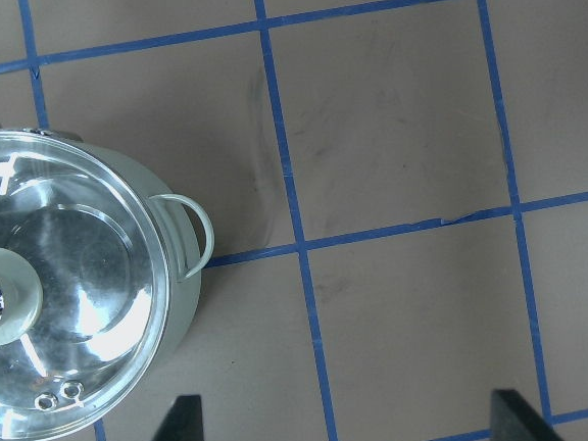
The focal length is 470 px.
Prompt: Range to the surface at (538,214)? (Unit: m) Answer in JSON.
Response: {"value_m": 0.507}

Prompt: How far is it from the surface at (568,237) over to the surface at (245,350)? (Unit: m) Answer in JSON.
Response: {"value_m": 0.374}

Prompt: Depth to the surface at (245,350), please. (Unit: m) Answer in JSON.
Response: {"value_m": 0.508}

